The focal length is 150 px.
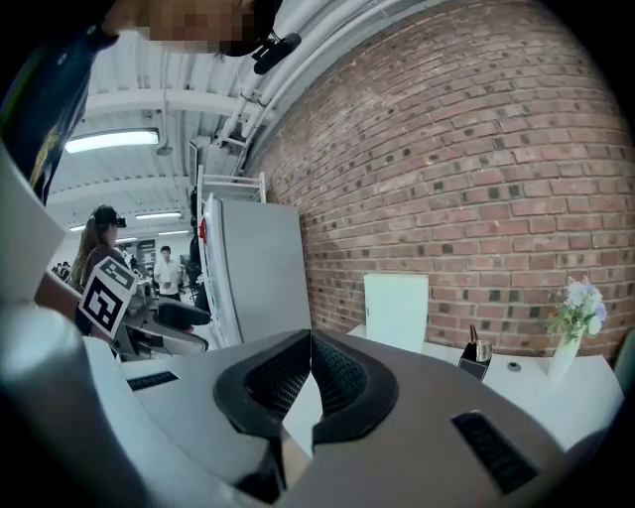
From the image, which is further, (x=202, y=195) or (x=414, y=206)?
(x=202, y=195)

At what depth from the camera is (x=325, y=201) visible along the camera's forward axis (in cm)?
84.6

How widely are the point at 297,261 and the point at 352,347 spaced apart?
865mm

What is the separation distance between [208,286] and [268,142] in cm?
144.6

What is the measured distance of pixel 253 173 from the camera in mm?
1606

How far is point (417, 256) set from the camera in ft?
1.730

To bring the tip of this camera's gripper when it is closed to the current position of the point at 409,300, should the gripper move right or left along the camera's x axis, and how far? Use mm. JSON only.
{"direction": "right", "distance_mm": 323}

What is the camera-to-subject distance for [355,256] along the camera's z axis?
0.745 m

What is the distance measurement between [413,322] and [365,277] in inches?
9.67

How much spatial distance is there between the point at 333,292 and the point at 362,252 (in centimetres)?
31.9

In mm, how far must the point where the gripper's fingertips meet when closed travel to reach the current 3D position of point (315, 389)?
479

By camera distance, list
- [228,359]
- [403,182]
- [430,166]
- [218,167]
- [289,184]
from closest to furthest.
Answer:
[228,359], [430,166], [403,182], [289,184], [218,167]

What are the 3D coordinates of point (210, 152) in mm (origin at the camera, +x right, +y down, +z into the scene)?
(-1237, -1189, 1332)

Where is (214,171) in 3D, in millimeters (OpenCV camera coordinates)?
(-1415, -1152, 1688)

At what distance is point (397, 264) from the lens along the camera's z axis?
23.34 inches

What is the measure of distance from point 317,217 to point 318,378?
2.905ft

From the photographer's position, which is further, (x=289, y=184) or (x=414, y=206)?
(x=289, y=184)

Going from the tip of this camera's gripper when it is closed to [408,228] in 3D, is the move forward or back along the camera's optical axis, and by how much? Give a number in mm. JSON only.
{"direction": "forward", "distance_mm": 434}

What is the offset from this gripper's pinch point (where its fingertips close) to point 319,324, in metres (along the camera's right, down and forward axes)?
(0.029, 0.460, 0.918)

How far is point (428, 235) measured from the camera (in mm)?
488

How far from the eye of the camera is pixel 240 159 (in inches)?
59.74

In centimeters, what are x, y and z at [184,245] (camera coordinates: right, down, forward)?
(-426.6, -27.4, 388.7)

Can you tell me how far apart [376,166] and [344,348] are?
2.392ft

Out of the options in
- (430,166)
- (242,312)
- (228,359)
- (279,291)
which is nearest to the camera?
(228,359)

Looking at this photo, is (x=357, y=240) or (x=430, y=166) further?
(x=357, y=240)

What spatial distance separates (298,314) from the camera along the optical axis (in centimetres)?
92.1

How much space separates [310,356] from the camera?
0.098 m
